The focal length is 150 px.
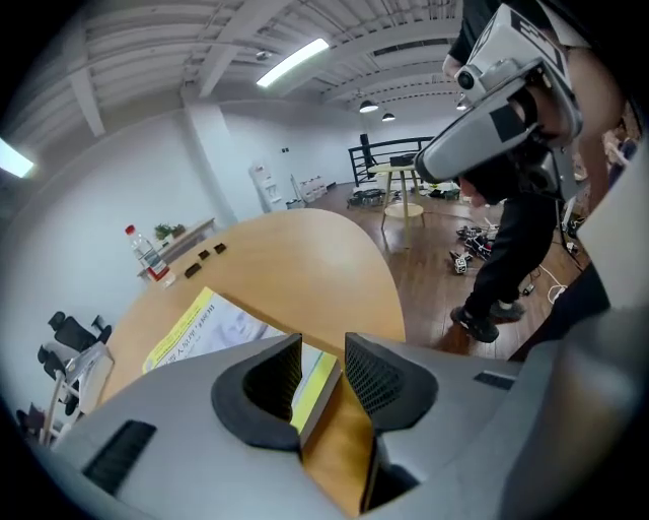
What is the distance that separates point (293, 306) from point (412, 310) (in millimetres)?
902

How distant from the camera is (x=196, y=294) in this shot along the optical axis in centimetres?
27.5

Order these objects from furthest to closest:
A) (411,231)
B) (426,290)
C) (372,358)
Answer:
(411,231) → (426,290) → (372,358)

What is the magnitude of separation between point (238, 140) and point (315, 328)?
343.4 cm

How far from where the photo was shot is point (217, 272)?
32.3 cm

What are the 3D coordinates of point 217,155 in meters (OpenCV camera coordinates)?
(-1.687, -1.623, 1.821)

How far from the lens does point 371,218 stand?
2.011 meters

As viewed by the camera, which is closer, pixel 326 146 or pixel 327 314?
pixel 327 314

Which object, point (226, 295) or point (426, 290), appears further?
point (426, 290)

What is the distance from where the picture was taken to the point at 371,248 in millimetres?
238

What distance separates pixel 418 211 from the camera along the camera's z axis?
129.6 cm

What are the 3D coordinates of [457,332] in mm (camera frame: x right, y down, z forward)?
(712, 393, 627)

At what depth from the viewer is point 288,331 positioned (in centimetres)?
15.7

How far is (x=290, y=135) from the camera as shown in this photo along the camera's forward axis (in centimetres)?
301.9

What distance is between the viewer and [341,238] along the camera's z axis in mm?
287

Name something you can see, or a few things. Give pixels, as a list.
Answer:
- bottle (146, 253)

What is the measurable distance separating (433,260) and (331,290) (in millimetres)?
1248

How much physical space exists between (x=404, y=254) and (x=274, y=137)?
138.11 inches
